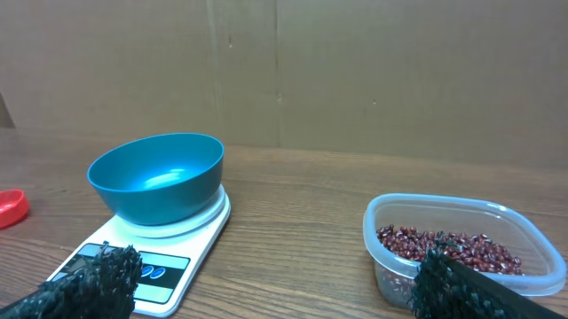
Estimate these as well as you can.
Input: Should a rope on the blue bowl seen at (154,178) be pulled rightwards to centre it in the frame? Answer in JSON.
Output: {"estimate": "yes"}
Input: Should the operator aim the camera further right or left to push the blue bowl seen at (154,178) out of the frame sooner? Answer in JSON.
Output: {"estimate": "right"}
